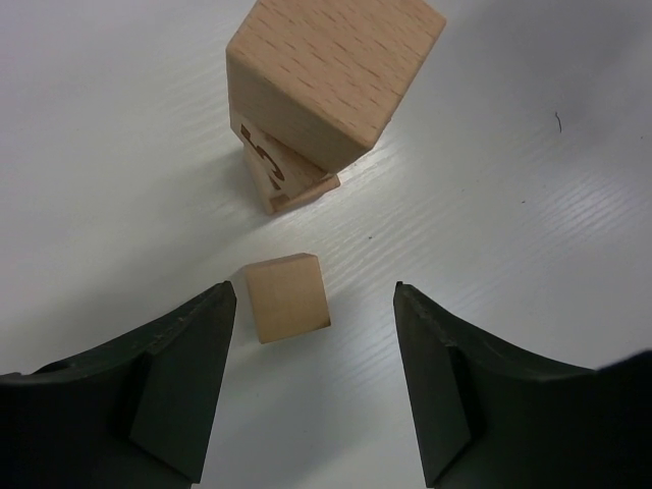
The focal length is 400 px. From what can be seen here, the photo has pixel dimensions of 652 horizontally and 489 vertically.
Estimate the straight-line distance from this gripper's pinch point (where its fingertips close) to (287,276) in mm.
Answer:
14

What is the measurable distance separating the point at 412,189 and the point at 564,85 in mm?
110

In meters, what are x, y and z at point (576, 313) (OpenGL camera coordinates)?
(0.138, -0.038, -0.222)

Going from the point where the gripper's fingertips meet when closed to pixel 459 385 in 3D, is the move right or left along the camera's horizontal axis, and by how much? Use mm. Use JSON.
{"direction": "right", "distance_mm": 32}

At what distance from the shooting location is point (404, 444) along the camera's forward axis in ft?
0.66

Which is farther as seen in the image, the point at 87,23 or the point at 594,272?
the point at 594,272

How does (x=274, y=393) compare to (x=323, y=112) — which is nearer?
(x=323, y=112)

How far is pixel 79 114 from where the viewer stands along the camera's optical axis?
0.548 ft

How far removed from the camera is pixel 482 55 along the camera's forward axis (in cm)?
20.8

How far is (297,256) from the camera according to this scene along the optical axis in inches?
6.71

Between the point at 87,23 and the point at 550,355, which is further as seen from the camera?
the point at 550,355

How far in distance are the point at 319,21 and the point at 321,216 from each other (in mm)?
123

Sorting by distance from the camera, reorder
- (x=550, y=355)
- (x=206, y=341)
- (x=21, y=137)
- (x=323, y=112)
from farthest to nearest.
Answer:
(x=550, y=355) → (x=21, y=137) → (x=206, y=341) → (x=323, y=112)

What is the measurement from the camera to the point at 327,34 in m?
0.07

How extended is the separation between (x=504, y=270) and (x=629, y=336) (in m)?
0.09

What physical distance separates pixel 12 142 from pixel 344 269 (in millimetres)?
150

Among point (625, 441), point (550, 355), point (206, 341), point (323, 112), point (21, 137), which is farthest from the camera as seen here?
point (550, 355)

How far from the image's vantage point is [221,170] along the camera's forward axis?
0.590 feet

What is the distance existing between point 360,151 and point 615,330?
0.758 feet

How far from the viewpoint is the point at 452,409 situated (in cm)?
8.2

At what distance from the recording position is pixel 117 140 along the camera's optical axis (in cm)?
17.0

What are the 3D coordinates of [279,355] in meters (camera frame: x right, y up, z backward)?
(-0.023, -0.051, -0.186)

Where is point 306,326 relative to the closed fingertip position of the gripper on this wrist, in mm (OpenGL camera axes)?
(-3, -14, -10)

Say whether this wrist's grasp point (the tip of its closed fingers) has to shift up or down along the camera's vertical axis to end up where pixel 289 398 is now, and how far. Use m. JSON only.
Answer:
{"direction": "down", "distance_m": 0.054}

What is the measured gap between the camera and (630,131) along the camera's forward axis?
0.755ft

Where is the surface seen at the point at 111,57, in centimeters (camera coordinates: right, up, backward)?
(-9.4, 8.0, -17.0)

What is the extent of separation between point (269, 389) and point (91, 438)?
12.8 cm
